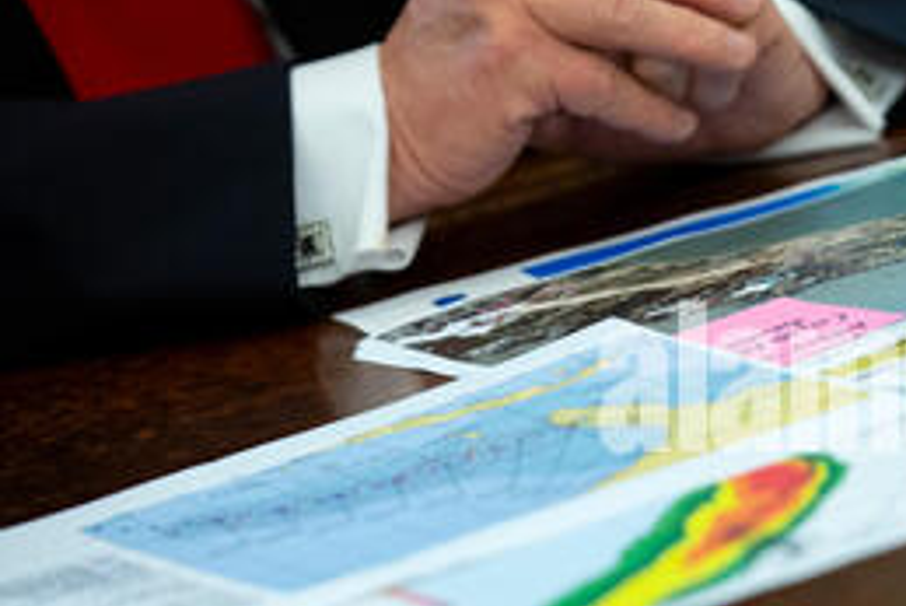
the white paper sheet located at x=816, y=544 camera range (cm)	85.2
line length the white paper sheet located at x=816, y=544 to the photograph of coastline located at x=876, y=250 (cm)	24.6
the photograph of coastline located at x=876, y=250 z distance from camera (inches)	42.5
